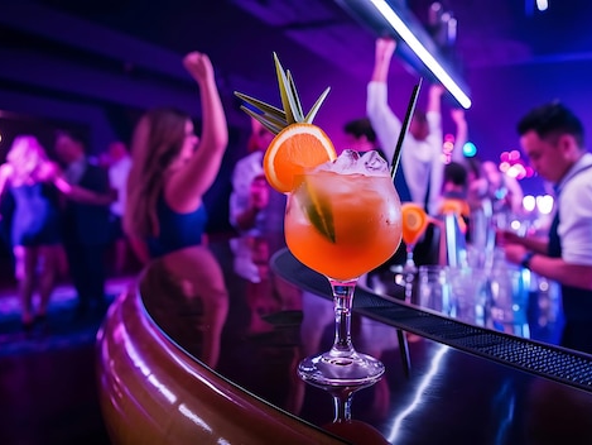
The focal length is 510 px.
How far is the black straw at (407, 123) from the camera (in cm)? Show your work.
Edge pixels: (420, 78), (391, 178)
True size ≈ 15.5 cm
Size in the image = √((420 - 391)² + (178 - 78)²) = 104 px
Distance = focal length · true size / size in the image = 510 · 15.5 / 104 = 76.0 cm
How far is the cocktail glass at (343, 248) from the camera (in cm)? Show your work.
Edge pixels: (344, 150), (344, 386)
True size ≈ 34.1 cm
Size in the image = 386 - 150 = 236 px
Distance = focal length · true size / size in the image = 510 · 34.1 / 236 = 73.7 cm
